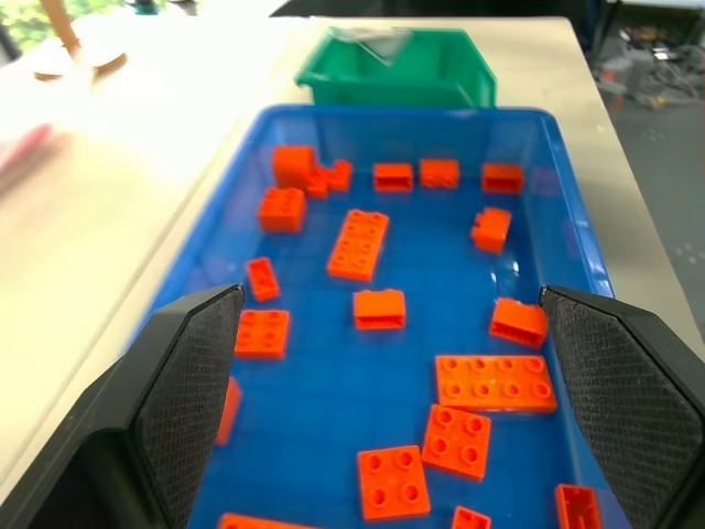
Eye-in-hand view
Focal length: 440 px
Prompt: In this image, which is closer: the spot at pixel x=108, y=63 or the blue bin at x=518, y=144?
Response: blue bin at x=518, y=144

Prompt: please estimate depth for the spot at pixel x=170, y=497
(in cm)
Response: 6.3

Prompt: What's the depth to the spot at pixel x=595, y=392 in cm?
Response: 7.8

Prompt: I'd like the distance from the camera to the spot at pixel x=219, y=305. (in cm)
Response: 8.6

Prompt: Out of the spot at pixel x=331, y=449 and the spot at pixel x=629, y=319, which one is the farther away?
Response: spot at pixel x=331, y=449

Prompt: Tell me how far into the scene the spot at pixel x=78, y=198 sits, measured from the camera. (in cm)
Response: 40.4

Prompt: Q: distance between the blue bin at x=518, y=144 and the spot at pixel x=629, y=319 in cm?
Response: 30.8

